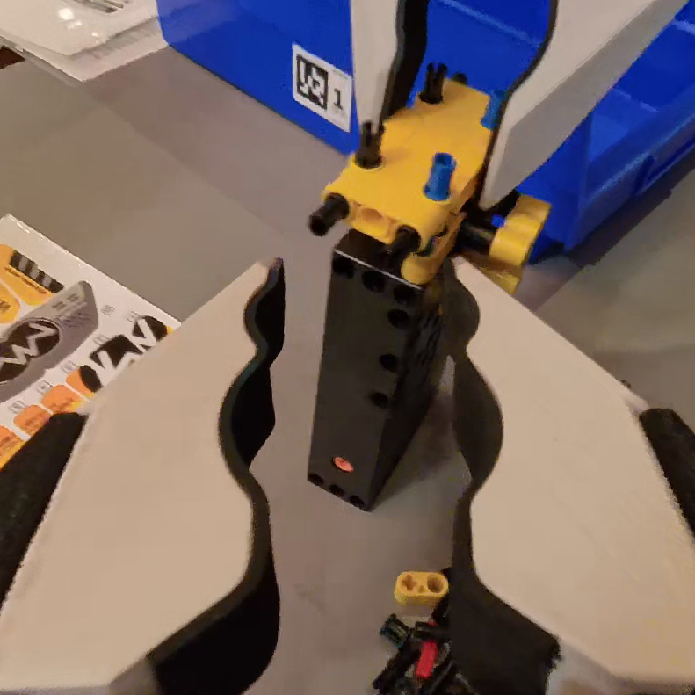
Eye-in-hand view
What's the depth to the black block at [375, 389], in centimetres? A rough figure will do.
19

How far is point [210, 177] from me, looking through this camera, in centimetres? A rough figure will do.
35

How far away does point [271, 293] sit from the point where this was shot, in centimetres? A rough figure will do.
12

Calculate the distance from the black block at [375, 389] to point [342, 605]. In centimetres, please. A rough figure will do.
7

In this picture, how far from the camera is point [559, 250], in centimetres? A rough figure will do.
34

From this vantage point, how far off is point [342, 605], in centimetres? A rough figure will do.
22

